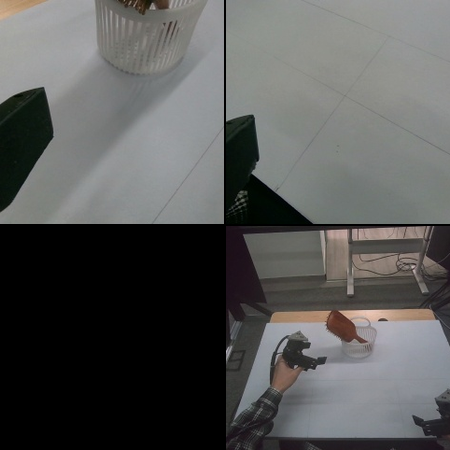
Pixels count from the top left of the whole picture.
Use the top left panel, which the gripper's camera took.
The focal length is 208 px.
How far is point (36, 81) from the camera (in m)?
0.230
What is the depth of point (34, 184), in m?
0.177
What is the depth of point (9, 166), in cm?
6.3
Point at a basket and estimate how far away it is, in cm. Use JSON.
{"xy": [144, 33], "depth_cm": 19.6}
